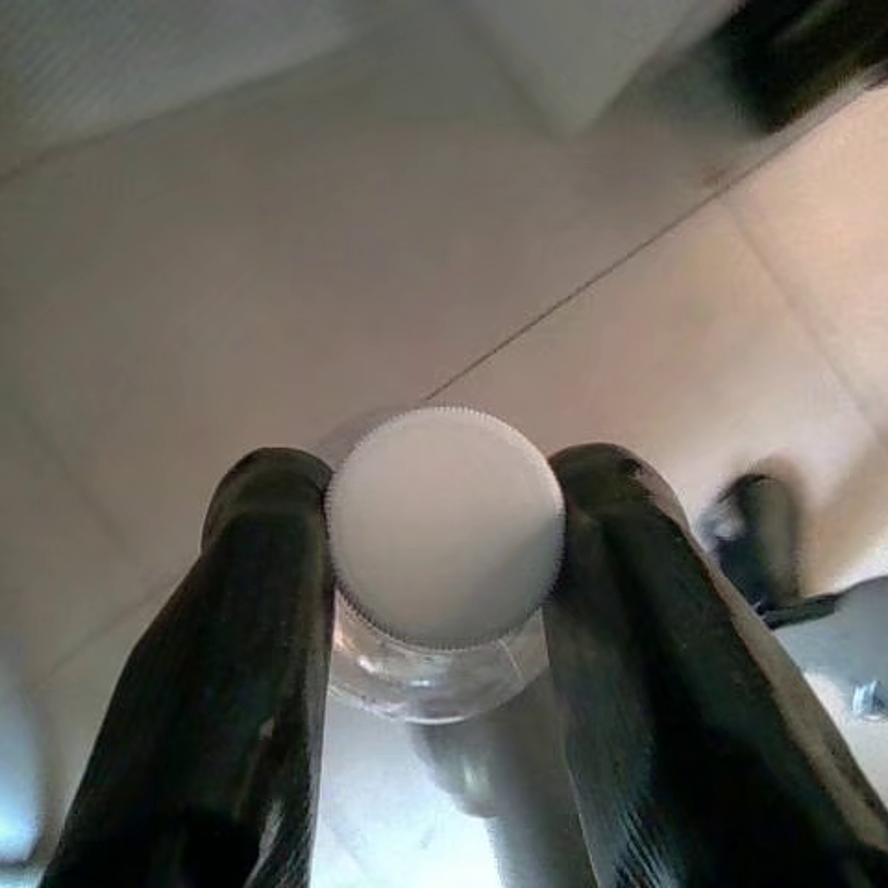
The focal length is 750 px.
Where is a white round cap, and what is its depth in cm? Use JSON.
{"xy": [443, 504], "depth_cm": 8.6}
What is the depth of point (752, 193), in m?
0.602
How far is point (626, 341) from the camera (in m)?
0.608
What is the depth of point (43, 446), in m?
0.610
